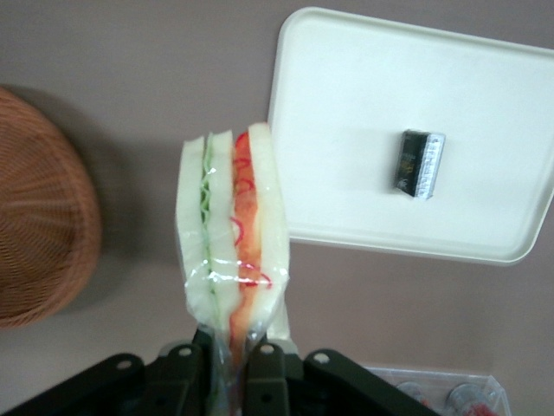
What's the distance from my viewpoint to point x=100, y=172? Use inches.

16.0 inches.

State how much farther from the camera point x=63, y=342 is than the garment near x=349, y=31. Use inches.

I don't see the garment anywhere in the frame.

Find the wrapped white-bread sandwich wedge. Give the pixel, then the depth in inches.

x=232, y=230, 5.6 inches

